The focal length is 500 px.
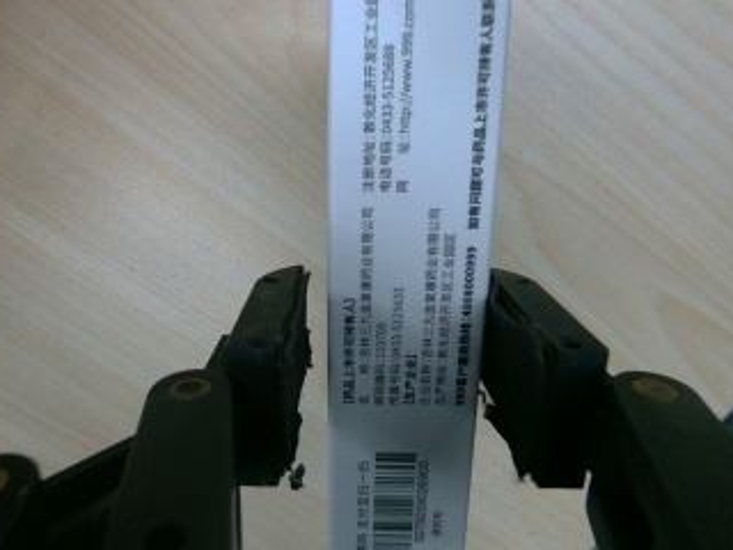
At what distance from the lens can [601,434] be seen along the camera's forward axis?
7.0cm

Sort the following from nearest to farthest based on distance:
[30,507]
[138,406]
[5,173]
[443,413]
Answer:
[30,507] < [443,413] < [5,173] < [138,406]

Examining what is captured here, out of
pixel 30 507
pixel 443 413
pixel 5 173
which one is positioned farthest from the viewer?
pixel 5 173

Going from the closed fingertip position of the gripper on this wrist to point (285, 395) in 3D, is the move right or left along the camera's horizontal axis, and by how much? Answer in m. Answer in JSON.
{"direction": "left", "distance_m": 0.017}

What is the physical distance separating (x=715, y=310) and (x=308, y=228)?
15.8cm

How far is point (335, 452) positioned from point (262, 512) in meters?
0.151

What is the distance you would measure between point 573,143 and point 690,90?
0.042m

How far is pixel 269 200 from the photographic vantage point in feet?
0.571

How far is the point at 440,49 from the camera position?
66 mm

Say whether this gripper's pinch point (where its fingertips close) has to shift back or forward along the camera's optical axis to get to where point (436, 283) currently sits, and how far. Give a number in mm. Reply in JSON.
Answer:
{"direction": "back", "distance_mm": 39}

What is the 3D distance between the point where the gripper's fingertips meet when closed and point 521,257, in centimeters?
8.9

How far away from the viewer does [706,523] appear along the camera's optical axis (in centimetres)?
4.8

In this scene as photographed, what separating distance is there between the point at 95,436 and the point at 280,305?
156 mm

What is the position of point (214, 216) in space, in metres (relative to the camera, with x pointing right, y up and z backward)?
(-0.054, 0.021, -0.174)

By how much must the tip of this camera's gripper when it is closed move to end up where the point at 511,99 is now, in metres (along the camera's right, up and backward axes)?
(0.045, 0.066, -0.058)

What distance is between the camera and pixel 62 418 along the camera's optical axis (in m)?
0.191

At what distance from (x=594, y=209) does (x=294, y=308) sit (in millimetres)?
137

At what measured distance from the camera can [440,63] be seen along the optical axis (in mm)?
66

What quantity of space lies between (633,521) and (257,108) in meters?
0.152

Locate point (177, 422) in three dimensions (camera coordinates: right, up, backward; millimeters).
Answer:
(-24, -18, -61)

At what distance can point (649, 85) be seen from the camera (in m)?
0.172

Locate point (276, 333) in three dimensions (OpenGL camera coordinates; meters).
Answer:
(-0.014, -0.009, -0.075)

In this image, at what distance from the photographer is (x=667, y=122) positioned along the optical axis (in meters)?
0.175

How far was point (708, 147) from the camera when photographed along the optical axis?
0.584ft

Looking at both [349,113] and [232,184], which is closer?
[349,113]

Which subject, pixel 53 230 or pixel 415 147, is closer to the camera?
pixel 415 147

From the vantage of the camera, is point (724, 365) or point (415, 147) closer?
point (415, 147)
